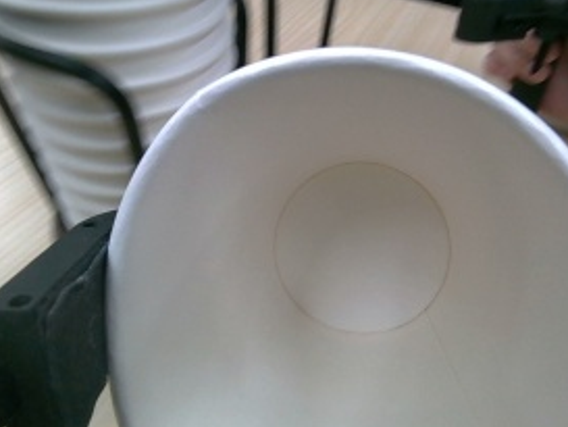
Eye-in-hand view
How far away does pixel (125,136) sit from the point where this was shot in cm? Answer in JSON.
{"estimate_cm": 14.5}

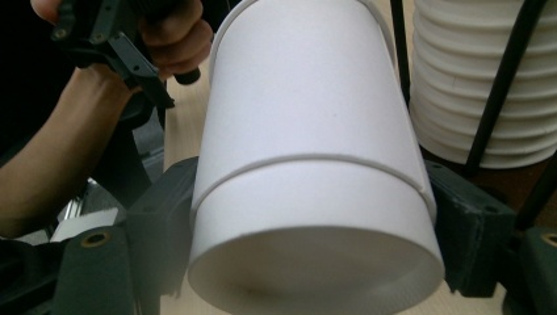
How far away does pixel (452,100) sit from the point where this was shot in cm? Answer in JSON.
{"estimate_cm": 14.8}

